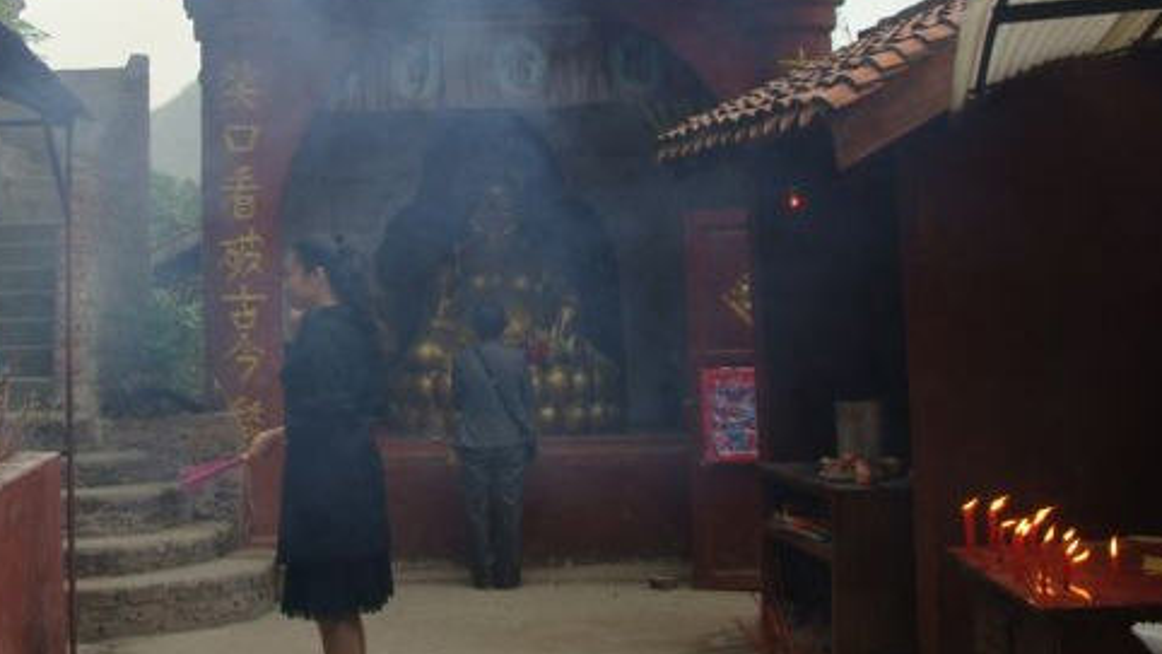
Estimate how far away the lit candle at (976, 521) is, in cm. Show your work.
Edges: (976, 495), (973, 547)
Real size ≈ 21.0 cm
Size in pixels = √((976 - 973)² + (547 - 495)²) = 52 px
Focal length ≈ 1460 px
Depth = focal length · real size / size in pixels = 1460 · 21.0 / 52 = 589.6 cm
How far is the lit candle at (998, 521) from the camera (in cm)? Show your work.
Edges: (1001, 495), (994, 542)
Real size ≈ 19.6 cm
Size in pixels = √((1001 - 994)² + (542 - 495)²) = 48 px
Depth = focal length · real size / size in pixels = 1460 · 19.6 / 48 = 596.2 cm
